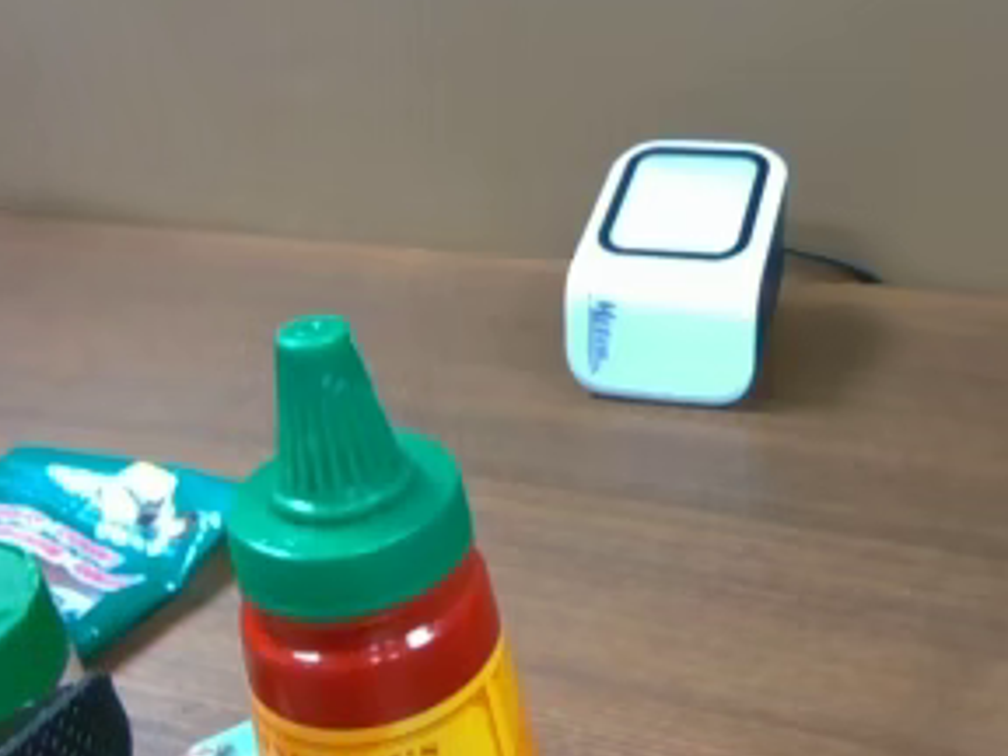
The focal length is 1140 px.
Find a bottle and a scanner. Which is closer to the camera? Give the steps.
Bottle: at (379, 719), depth ≈ 18.9 cm
Scanner: at (680, 267), depth ≈ 51.5 cm
Compare the depths: 18.9 < 51.5
Answer: bottle
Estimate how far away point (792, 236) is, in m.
0.652
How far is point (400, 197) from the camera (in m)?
0.716
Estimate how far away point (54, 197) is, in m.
0.800
